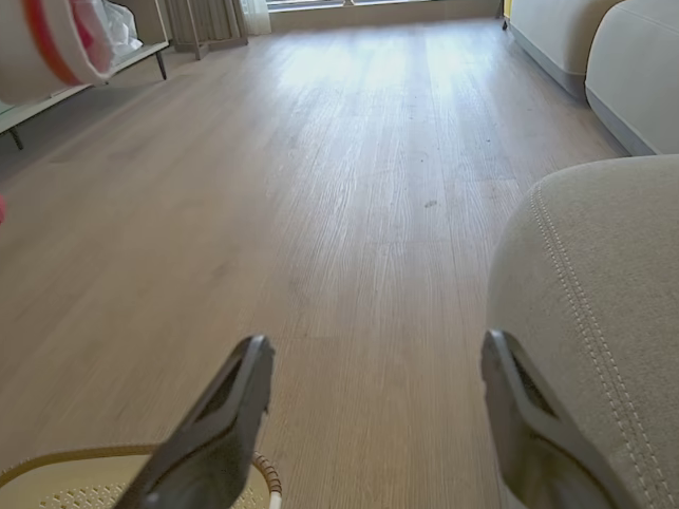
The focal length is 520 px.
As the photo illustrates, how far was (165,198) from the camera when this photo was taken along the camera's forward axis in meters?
1.409

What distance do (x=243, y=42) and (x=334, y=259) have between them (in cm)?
267.2

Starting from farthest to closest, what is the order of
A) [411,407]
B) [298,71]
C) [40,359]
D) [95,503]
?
[298,71] → [40,359] → [411,407] → [95,503]

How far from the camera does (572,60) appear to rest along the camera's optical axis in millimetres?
1613

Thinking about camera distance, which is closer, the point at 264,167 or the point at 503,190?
the point at 503,190

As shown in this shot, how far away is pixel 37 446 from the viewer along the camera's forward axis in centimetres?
72.8

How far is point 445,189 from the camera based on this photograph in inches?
49.22

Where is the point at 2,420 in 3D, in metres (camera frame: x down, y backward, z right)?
(0.243, -0.779, -0.489)

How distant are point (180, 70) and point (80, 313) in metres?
2.102

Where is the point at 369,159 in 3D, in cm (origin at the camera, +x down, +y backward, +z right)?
(-26.3, -147.5, 8.4)

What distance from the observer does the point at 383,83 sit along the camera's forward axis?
215.1 cm

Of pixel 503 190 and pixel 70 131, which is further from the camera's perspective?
pixel 70 131

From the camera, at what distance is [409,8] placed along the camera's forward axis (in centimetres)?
340.8

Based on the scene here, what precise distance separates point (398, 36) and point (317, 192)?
2025mm

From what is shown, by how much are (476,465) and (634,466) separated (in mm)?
412

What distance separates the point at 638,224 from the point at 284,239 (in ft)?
2.771

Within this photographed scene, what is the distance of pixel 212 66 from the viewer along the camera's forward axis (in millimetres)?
2795

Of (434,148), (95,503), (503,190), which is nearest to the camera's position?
(95,503)

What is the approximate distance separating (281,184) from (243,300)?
1.673 feet

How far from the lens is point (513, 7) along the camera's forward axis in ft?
7.697

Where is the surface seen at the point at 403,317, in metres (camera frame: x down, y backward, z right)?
(0.105, -0.865, 0.107)

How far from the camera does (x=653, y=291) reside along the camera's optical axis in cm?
30.2

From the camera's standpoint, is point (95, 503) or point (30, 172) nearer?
point (95, 503)
